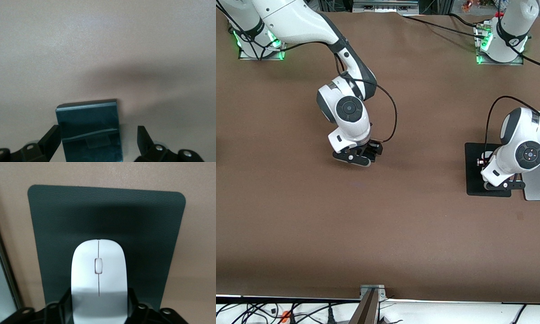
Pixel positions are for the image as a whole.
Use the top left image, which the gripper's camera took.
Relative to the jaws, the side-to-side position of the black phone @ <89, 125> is 0.5 inches left.
